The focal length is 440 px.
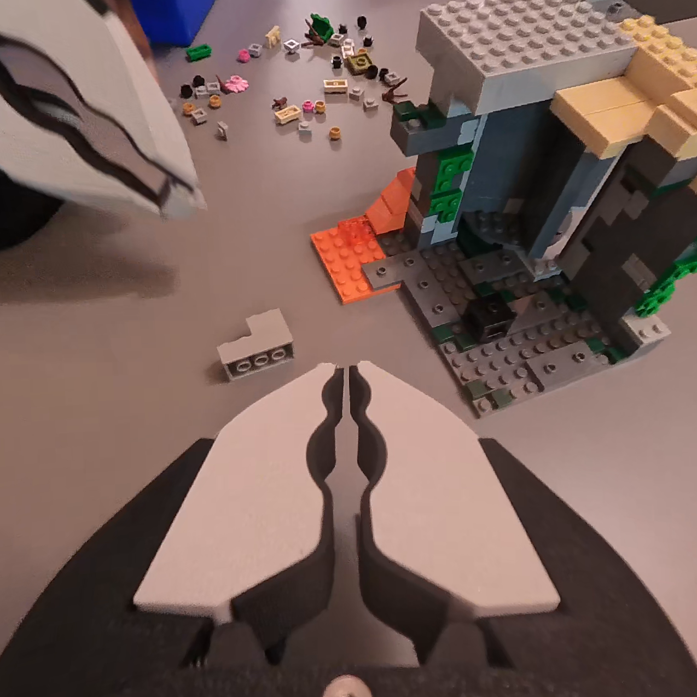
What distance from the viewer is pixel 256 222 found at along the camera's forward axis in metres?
0.256

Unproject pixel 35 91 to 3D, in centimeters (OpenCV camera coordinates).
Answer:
(-16.8, -13.5, 25.3)

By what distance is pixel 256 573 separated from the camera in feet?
0.210

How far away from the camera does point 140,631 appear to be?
0.056m

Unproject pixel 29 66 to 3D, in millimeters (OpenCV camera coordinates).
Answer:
(-222, -193, 331)

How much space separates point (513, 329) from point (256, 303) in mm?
127

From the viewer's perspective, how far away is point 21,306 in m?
0.218

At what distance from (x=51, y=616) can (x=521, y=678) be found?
0.207ft

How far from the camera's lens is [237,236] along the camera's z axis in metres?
0.250

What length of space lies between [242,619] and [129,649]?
1.5cm

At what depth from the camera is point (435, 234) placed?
0.780ft

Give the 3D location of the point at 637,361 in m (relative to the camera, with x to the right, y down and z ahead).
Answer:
(0.140, 0.008, 0.214)

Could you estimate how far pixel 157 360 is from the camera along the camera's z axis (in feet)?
0.673

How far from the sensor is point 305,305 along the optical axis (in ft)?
0.741

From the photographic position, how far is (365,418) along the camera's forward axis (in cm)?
10.0

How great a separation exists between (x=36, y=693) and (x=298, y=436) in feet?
0.188

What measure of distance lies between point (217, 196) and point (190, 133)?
6.2cm
